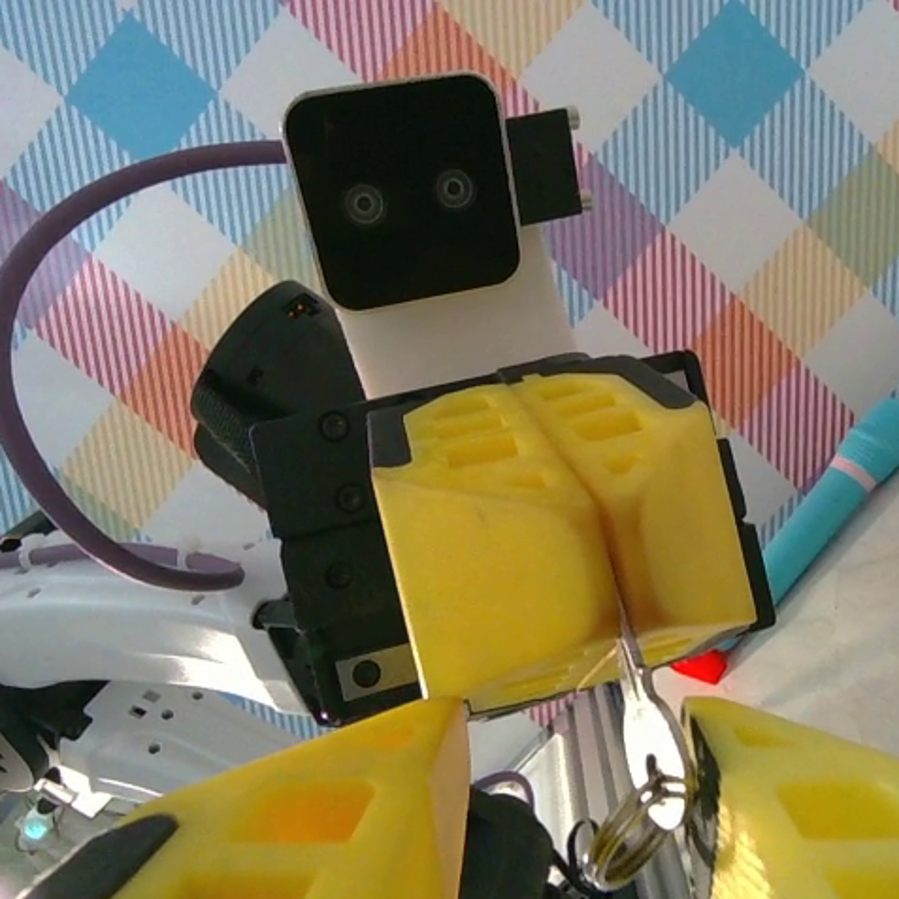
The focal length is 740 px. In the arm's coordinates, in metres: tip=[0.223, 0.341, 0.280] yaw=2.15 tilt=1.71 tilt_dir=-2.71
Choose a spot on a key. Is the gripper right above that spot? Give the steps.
Key: at (639, 702)
Where the gripper would land: (572, 734)
Gap right in the image ≈ 0.010 m
Gap up in the image ≈ -0.004 m
Image right, in the arm's axes = (cos(yaw), sin(yaw)) = (cos(2.15), sin(2.15)) = (-0.547, 0.837)
Image up, in the arm's axes = (-sin(yaw), cos(yaw)) = (-0.837, -0.547)
Move = gap right * image right + gap up * image up = 0.010 * (-0.547, 0.837) + (-0.004) * (-0.837, -0.547) = (-0.002, 0.011) m
Target = tip + move = (0.223, 0.341) + (-0.002, 0.011) = (0.221, 0.352) m
Length of the move = sqrt((-0.002)^2 + 0.011^2) = 0.011 m
Lined up (within 0.02 m)? 0.011 < 0.02, so yes
